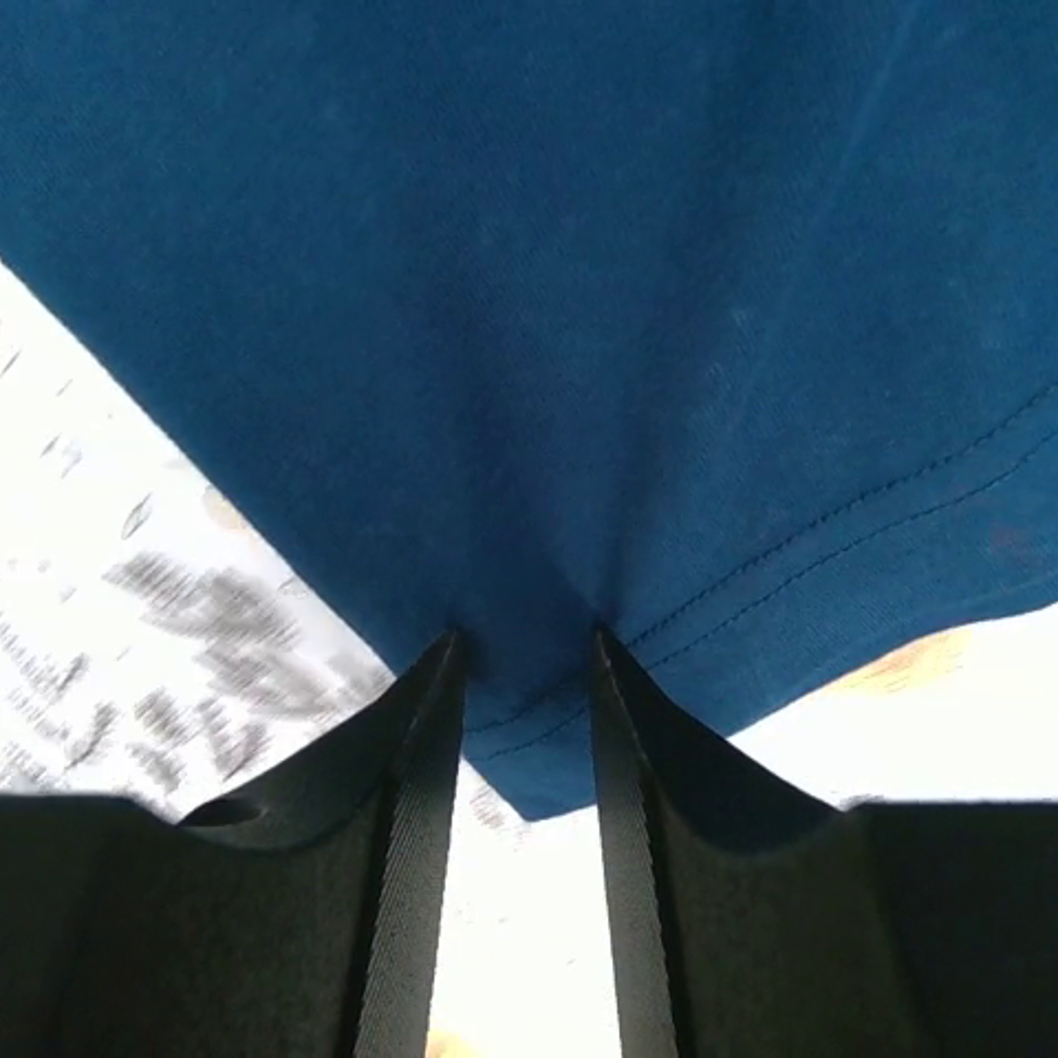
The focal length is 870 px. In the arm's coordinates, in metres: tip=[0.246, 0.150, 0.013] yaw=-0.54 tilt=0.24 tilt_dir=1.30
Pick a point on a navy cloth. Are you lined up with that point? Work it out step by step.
Navy cloth: at (779, 340)
Going straight down, the gripper lands at: (525, 639)
Error right in the image ≈ 0.036 m
Error up in the image ≈ 0.055 m
Image right, in the arm's axes = (cos(yaw), sin(yaw)) = (cos(-0.54), sin(-0.54)) = (0.858, -0.514)
Image up, in the arm's axes = (-sin(yaw), cos(yaw)) = (0.514, 0.858)
Move = error right × image right + error up × image up = 0.036 × (0.858, -0.514) + 0.055 × (0.514, 0.858) = (0.059, 0.029) m
Target = tip + move = (0.246, 0.150) + (0.059, 0.029) = (0.305, 0.179) m
Length of the move = √(0.059² + 0.029²) = 0.066 m
Lined up (within 0.02 m)? 0.066 ≥ 0.02, so no
